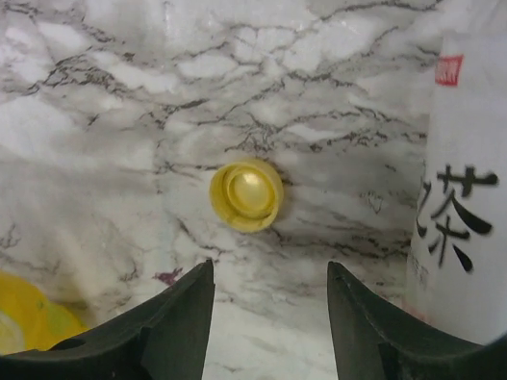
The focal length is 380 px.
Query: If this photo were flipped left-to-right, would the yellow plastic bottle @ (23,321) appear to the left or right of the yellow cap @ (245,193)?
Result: right
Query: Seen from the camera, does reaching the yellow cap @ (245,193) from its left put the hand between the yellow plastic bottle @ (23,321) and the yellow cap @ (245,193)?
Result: yes
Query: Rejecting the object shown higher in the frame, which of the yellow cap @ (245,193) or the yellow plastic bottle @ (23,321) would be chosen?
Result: the yellow plastic bottle
